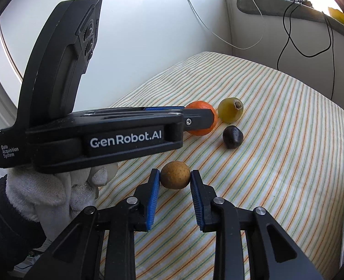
(1) The dark plum @ (x=232, y=137) vs pixel (x=164, y=244): how much deeper into the scene is the first?
Solution: 1.5 in
(2) How far back from the lens is the small brown kiwi @ (x=175, y=178)?
Solution: 4.3 in
(3) depth from camera for pixel (x=140, y=28)
Solution: 8.9 in
(4) From where this photo was taken, how far away is pixel (x=148, y=27)?
Solution: 9.3 in
(5) Check whether pixel (x=109, y=43) lies at a greater depth than pixel (x=236, y=162). Yes or no?
Solution: yes
(6) I'd like to know the distance between the dark plum @ (x=232, y=137) and the small brown kiwi @ (x=175, y=178).
Solution: 2.9 in
(7) Between pixel (x=140, y=28) and pixel (x=148, y=27), how far is it?
Solution: 0.8 in
(8) I need to know: is pixel (x=254, y=140) over 4 in from the camera? Yes or no?
Solution: yes
